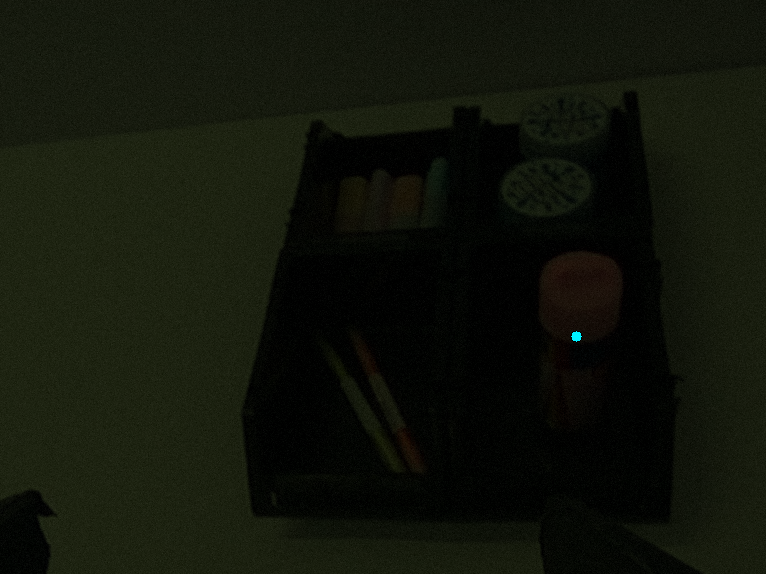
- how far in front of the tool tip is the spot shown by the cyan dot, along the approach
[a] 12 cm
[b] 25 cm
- [b]
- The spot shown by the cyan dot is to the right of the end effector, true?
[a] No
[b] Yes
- [b]
